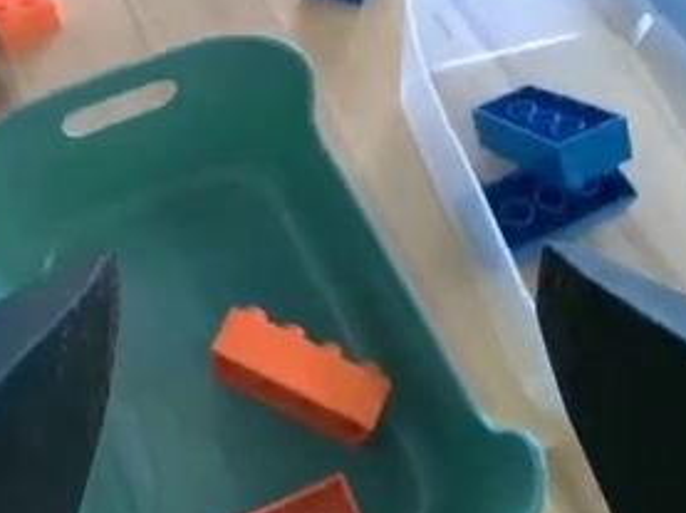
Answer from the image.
Prompt: If crop_x is updated from the orange studded block at [298, 372]'s center x to the blue brick at [546, 211]'s center x, does the crop move toward the right or left?
Response: right

Prompt: If the aim is to nudge the blue brick at [546, 211] so it ends up nearer the orange studded block at [298, 372], should the gripper contact the blue brick at [546, 211] on its left or right side from the camera's perspective?
Response: right

